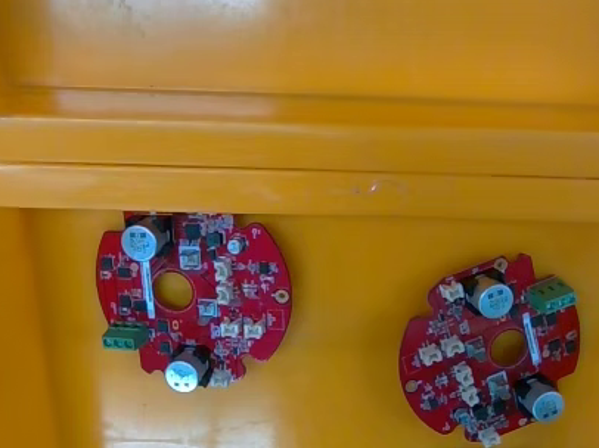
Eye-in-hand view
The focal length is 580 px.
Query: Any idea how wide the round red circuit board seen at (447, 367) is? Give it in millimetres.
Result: 89 mm or so.
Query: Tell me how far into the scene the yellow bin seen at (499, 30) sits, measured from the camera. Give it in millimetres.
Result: Roughly 236 mm.
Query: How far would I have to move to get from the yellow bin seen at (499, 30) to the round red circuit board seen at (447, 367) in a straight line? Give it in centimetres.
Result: Just about 14.8 cm.
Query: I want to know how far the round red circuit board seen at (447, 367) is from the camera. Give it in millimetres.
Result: Its depth is about 269 mm.
